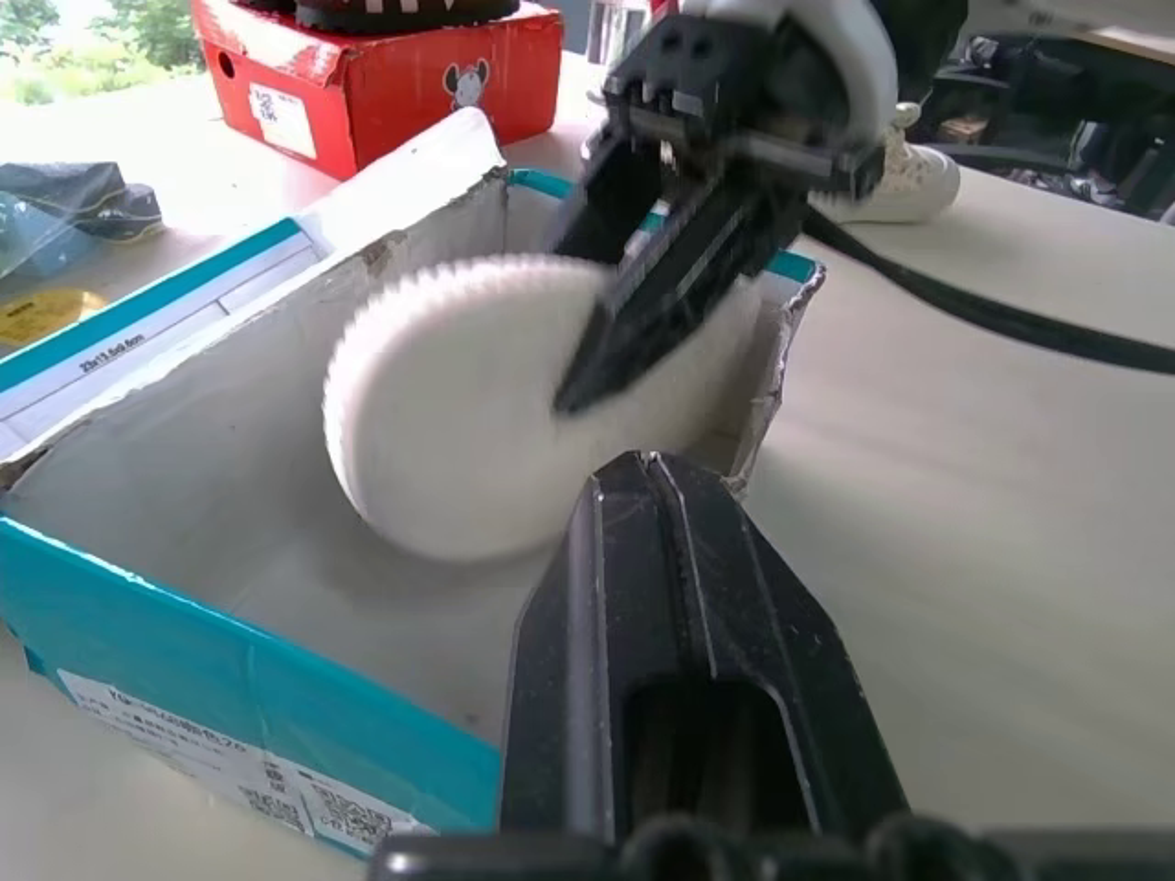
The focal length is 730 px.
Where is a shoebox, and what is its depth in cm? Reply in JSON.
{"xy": [333, 100], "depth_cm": 43.0}
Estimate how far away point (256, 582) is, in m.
0.22
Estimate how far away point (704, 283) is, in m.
0.16
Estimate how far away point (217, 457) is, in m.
0.20
